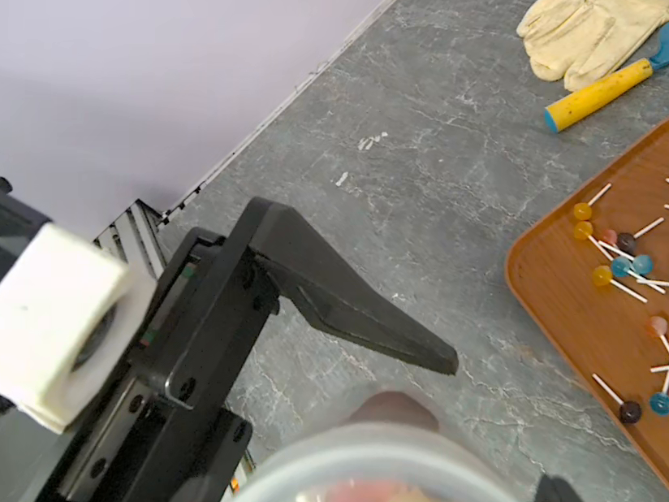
* **point (269, 173) z distance from camera:** 68.4 centimetres
* **point (649, 196) camera depth:** 44.1 centimetres
* **farther of point (4, 283) and point (610, 460):** point (610, 460)
* **distance from camera to point (367, 179):** 60.3 centimetres
* **depth of point (51, 267):** 12.4 centimetres
* **point (180, 459) distance from lens:** 18.4 centimetres
* **3D dist point (610, 460) to point (180, 459):** 32.6 centimetres
